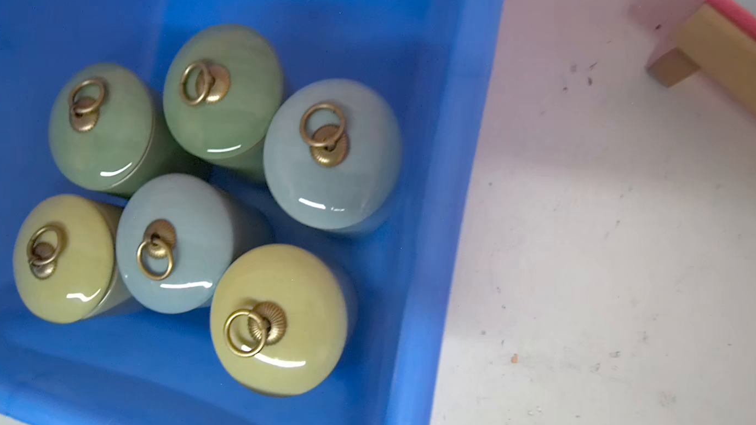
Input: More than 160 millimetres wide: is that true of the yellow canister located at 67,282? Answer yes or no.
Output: no
